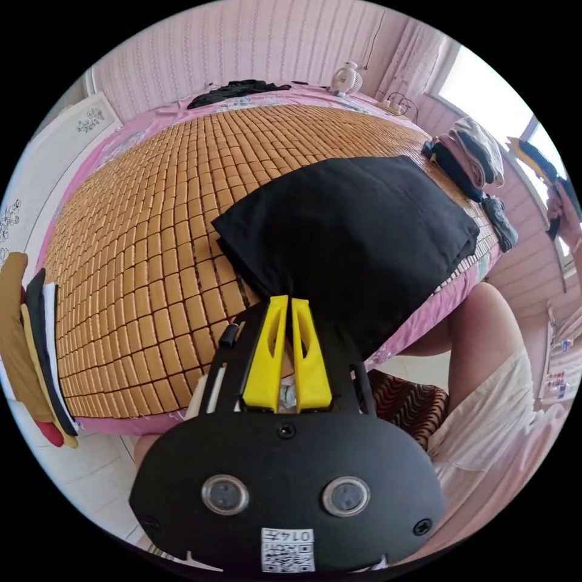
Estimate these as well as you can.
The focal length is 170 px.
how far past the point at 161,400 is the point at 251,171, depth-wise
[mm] Approximately 125mm
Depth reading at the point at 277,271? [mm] Approximately 200mm
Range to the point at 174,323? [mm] Approximately 185mm
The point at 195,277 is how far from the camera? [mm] Approximately 204mm
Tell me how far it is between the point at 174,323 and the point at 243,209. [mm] Approximately 177mm
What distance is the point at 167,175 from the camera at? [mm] Approximately 263mm
